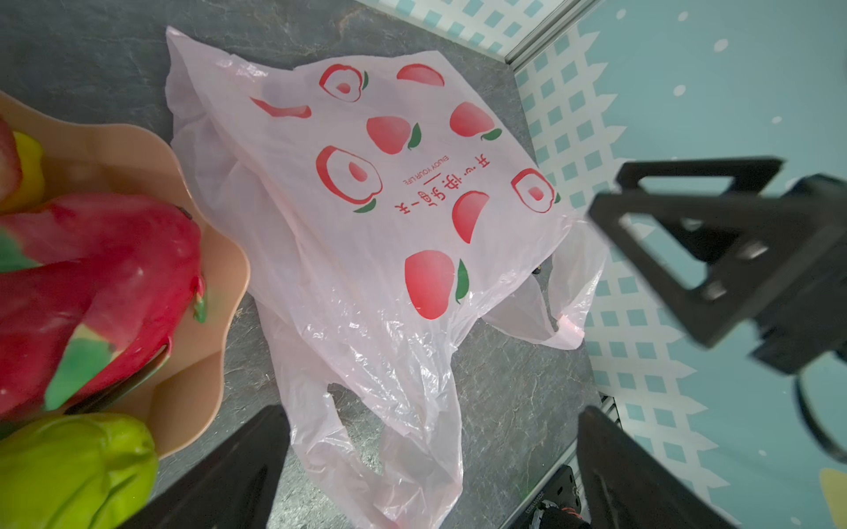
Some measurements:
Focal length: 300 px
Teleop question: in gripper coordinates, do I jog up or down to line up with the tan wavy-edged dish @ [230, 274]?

down

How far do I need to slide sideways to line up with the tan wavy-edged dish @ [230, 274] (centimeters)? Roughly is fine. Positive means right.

-14

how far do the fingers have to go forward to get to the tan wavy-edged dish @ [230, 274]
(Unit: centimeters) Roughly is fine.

13

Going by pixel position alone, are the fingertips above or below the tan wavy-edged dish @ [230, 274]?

below

